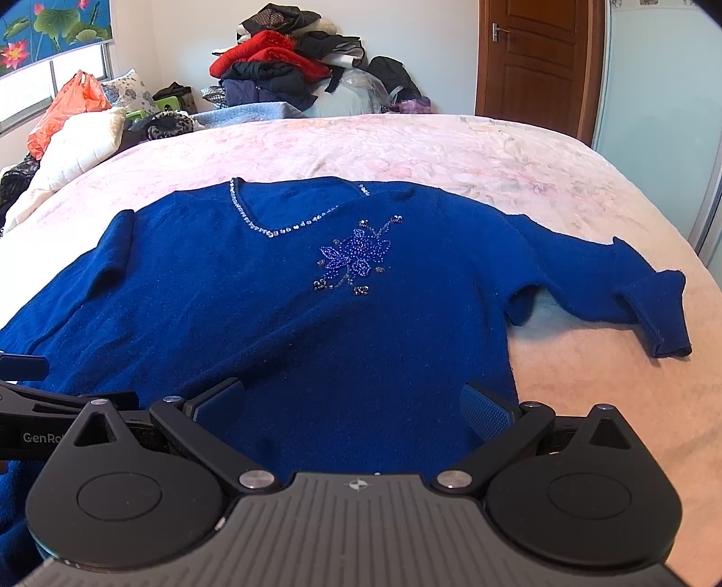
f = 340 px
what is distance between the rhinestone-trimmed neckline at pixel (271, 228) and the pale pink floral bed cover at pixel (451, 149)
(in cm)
The distance from the rhinestone-trimmed neckline at pixel (271, 228) to the pale pink floral bed cover at pixel (451, 149) is 34.2 cm.

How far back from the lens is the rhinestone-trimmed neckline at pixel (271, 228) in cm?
The camera sees the rhinestone-trimmed neckline at pixel (271, 228) at a depth of 32.0 cm.

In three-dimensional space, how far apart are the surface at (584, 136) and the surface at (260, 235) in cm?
A straight line from the surface at (584, 136) to the surface at (260, 235) would be 141.1 cm long.

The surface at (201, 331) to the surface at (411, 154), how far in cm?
The distance separating the surface at (201, 331) and the surface at (411, 154) is roughly 40.3 cm.

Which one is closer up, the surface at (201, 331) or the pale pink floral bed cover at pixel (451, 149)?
From the camera's viewpoint, the closer of the surface at (201, 331) and the pale pink floral bed cover at pixel (451, 149) is the surface at (201, 331).

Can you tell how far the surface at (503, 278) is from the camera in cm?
The surface at (503, 278) is at a depth of 21.9 cm.

